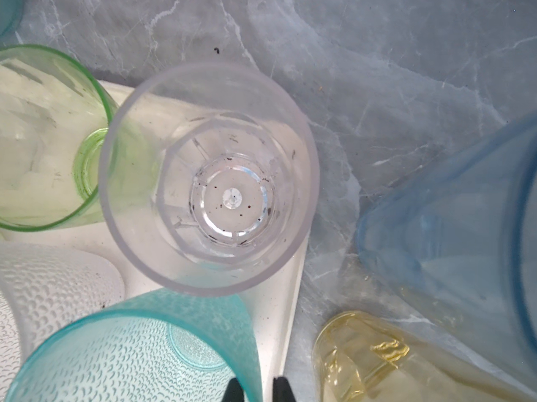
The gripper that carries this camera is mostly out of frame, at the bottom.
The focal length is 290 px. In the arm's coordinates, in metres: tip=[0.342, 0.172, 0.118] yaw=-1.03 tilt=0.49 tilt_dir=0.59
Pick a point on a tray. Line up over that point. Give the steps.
Tray: pixel (271, 300)
Going straight down, the gripper lands at: (259, 391)
Error right in the picture ≈ 0.005 m
Error up in the picture ≈ 0.006 m
Picture right, in the arm's axes = (cos(yaw), sin(yaw)) = (cos(-1.03), sin(-1.03)) = (0.515, -0.857)
Picture up, in the arm's axes = (-sin(yaw), cos(yaw)) = (0.857, 0.515)
Move = error right · picture right + error up · picture up = 0.005 · (0.515, -0.857) + 0.006 · (0.857, 0.515) = (0.008, -0.001) m
Goal = tip + move = (0.342, 0.172) + (0.008, -0.001) = (0.350, 0.171) m
Length of the move = √(0.008² + (-0.001)²) = 0.008 m
Lined up already (within 0.02 m)? 0.008 < 0.02, so yes
